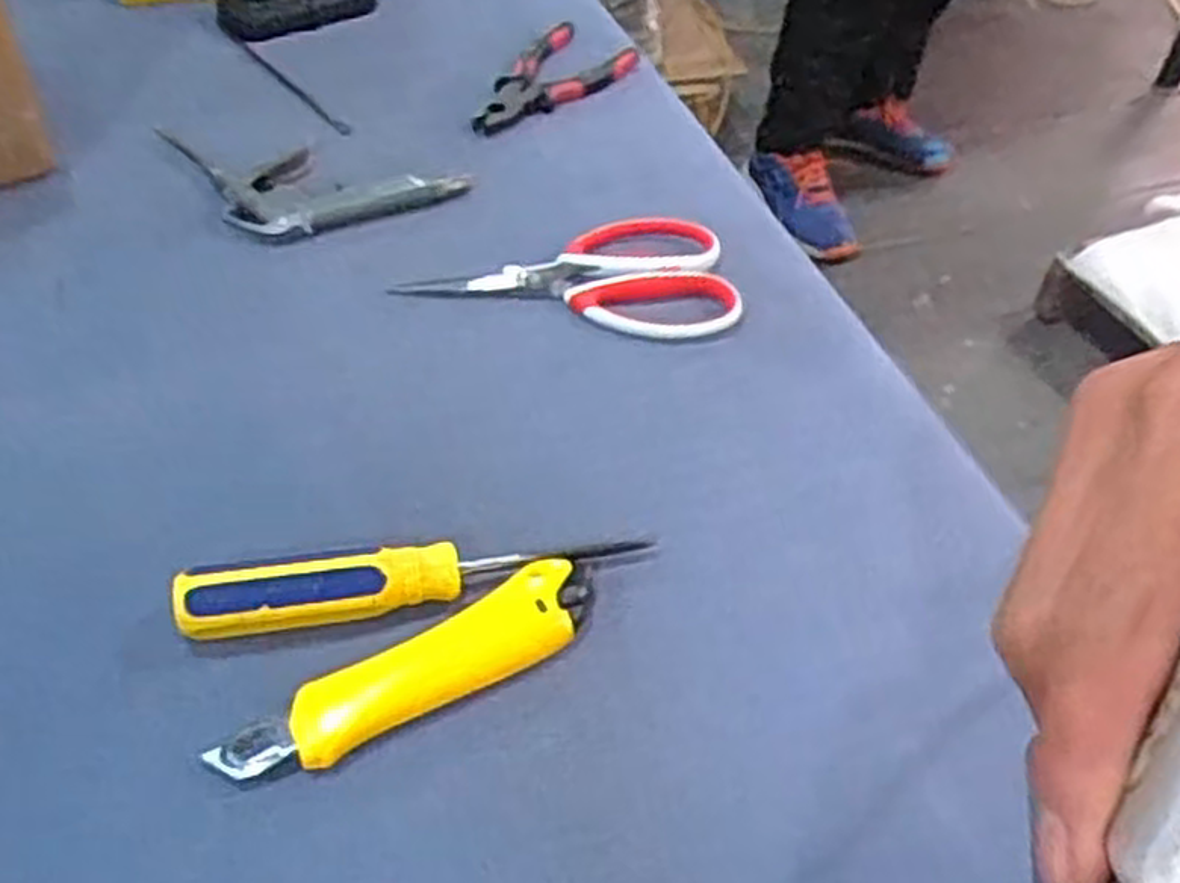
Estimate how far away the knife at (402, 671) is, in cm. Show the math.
Opposite edges: (227, 778), (590, 585)
Physical size across the line of sight ≈ 16.4 cm
Size in the image = √((590 - 227)² + (778 - 585)²) = 411 px
Focal length ≈ 1130 px
Depth = focal length × physical size / size in the image = 1130 × 16.4 / 411 = 45.1 cm
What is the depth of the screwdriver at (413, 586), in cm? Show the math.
Opposite edges: (169, 604), (652, 546)
Physical size across the line of sight ≈ 20.3 cm
Size in the image = √((652 - 169)² + (604 - 546)²) = 486 px
Depth = focal length × physical size / size in the image = 1130 × 20.3 / 486 = 47.2 cm
